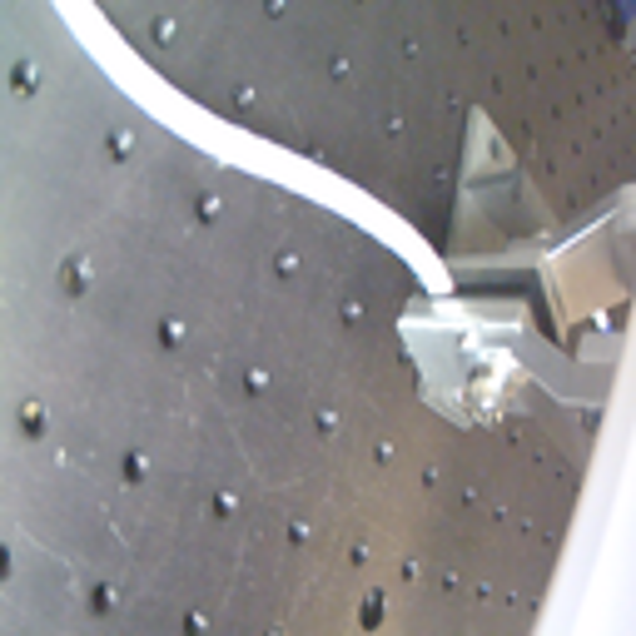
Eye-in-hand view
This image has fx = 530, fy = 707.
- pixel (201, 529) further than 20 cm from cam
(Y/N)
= N
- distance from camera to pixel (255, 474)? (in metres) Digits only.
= 0.134
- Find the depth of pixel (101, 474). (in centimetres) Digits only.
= 11.0
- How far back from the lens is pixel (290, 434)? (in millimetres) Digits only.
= 141
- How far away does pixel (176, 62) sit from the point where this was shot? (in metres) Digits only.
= 0.120
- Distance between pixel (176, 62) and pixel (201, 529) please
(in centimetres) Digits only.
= 8.6
